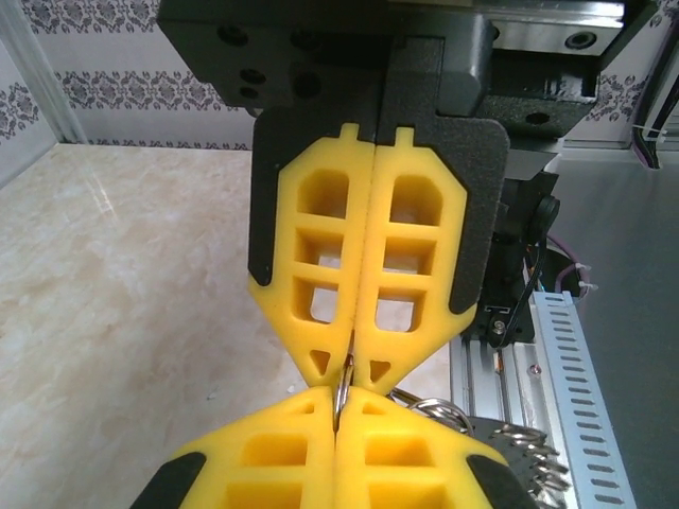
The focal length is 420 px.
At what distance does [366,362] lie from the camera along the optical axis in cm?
9.5

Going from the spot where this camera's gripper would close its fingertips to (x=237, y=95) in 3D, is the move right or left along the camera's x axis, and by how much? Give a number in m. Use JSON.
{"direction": "left", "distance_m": 0.027}

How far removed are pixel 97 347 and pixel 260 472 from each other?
0.445 metres

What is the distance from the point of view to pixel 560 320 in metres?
0.421

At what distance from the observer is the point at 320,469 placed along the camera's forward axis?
6.1 centimetres

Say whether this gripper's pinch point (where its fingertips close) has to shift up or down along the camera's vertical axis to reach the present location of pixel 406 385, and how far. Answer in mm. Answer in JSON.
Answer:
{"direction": "down", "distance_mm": 82}

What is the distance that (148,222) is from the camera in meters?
0.582

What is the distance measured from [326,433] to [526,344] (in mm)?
386

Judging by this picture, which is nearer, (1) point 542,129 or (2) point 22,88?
(1) point 542,129

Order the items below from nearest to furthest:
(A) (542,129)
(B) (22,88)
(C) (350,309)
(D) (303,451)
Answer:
(D) (303,451)
(C) (350,309)
(A) (542,129)
(B) (22,88)

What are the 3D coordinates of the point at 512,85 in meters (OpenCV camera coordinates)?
(0.044, -0.043, 0.102)

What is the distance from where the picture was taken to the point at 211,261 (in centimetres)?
51.7

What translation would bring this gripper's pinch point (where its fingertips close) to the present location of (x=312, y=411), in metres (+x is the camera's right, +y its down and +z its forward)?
(-0.005, -0.004, -0.012)

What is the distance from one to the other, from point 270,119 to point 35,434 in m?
0.418

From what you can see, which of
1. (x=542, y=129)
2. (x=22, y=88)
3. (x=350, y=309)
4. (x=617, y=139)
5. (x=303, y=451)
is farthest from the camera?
(x=22, y=88)

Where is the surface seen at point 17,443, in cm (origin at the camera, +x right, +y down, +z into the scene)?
(-27.6, 16.3, 36.2)

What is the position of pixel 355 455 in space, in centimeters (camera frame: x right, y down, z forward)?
(0.4, 3.1, 6.5)

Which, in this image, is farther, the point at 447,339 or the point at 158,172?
the point at 158,172

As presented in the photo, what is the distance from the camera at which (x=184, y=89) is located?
28.93 inches

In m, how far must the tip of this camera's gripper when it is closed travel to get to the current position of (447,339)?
0.030

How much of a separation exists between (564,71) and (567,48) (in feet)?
0.034

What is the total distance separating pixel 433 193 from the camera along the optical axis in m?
0.090

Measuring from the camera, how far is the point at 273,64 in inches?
3.84

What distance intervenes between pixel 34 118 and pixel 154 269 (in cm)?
50.7

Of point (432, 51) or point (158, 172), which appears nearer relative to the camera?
point (432, 51)

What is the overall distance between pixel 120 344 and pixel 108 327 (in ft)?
0.104

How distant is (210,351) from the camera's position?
0.421m
